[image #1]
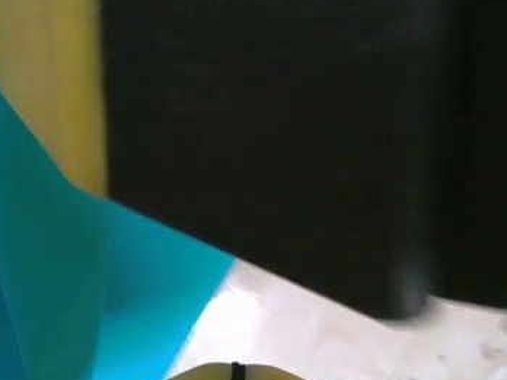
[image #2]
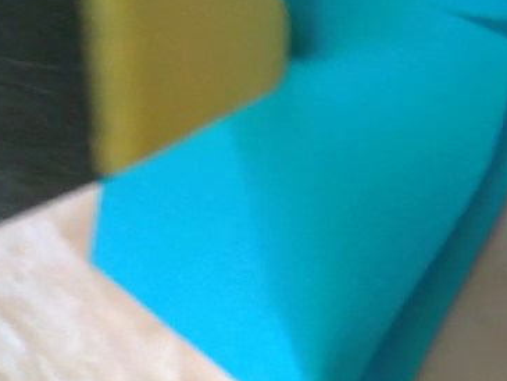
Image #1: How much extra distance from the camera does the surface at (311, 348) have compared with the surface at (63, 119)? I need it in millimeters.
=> 82 millimeters
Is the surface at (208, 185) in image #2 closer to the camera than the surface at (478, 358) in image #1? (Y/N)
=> Y
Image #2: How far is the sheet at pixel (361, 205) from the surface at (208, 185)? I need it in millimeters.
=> 39 millimeters
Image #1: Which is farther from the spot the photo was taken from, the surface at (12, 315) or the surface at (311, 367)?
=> the surface at (311, 367)
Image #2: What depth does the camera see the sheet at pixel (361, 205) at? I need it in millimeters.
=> 100 millimeters
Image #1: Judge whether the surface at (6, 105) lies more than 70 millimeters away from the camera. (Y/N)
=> Y
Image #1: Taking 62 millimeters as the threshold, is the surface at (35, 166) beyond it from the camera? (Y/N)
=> Y
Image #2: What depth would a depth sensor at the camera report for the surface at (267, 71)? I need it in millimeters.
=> 91 millimeters
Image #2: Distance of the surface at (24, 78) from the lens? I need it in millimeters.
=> 67 millimeters
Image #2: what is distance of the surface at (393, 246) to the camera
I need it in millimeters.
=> 97 millimeters
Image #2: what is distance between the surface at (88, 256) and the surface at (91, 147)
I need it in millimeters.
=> 96 millimeters
